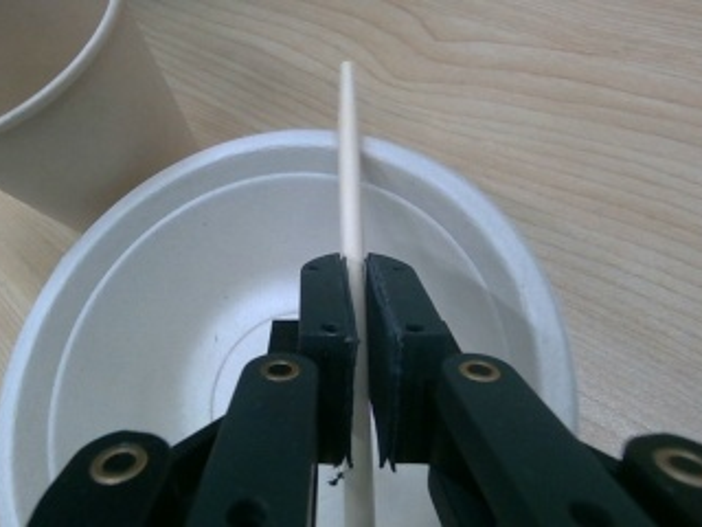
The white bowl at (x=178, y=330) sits 6 inches from the camera.
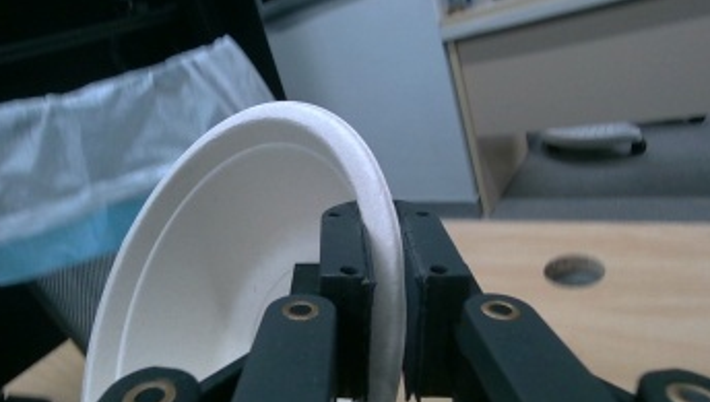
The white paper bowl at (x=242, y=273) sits 8 inches from the camera.
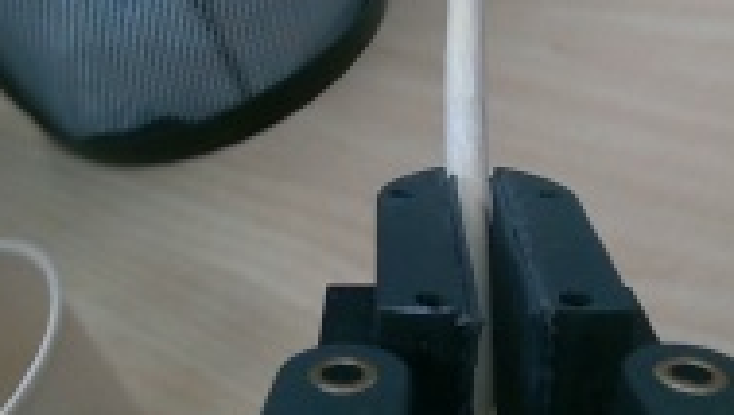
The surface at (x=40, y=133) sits 17 inches from the camera.
